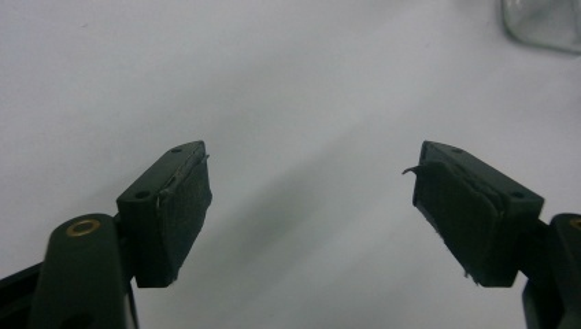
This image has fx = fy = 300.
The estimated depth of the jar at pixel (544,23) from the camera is 221 millimeters.
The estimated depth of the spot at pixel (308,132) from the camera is 164 millimeters.
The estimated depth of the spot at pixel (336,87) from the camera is 175 millimeters.
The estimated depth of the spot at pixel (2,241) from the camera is 124 millimeters.
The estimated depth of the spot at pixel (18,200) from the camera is 129 millimeters.
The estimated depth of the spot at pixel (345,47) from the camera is 183 millimeters.
